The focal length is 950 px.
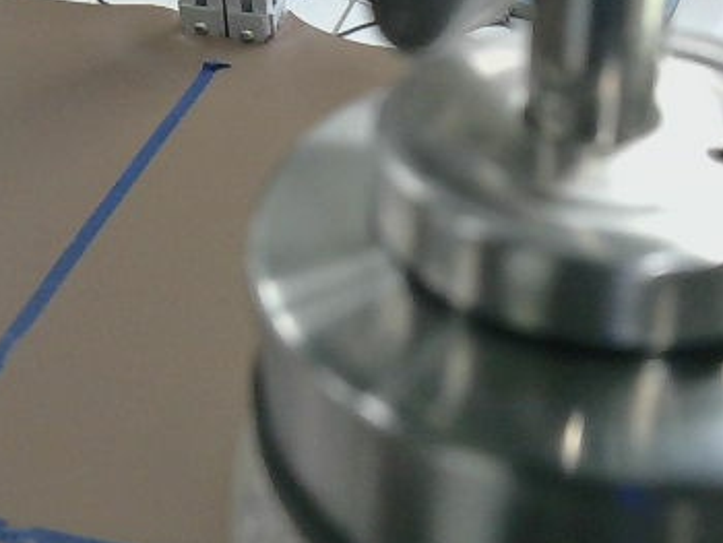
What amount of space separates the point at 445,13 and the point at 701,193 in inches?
1.84

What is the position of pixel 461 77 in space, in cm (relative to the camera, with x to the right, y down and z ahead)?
(1.8, -3.5, 16.9)

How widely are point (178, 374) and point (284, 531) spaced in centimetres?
26.6

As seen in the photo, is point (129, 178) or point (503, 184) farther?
point (129, 178)

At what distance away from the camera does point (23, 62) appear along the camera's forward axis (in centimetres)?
64.6

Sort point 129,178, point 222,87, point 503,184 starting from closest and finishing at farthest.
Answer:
1. point 503,184
2. point 129,178
3. point 222,87

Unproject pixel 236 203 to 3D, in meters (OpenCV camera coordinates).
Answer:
(-0.069, -0.038, 0.538)

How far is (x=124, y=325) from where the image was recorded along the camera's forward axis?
471 millimetres

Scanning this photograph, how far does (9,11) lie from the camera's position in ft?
2.284

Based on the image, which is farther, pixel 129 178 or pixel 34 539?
pixel 129 178

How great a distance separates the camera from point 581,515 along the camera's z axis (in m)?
0.131

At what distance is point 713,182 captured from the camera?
14.0cm

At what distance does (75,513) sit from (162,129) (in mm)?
265

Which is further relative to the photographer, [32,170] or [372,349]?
[32,170]

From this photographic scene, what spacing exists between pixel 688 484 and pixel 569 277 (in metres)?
0.032

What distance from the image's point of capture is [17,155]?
57.1 cm

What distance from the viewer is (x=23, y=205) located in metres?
0.538

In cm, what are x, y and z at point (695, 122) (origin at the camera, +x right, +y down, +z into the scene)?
(5.5, -2.4, 15.2)

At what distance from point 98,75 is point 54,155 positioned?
0.288 feet

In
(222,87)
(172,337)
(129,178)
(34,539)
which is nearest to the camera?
(34,539)

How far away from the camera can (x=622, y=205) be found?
138 millimetres

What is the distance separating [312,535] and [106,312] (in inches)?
13.36

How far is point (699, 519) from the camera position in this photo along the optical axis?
5.08 inches
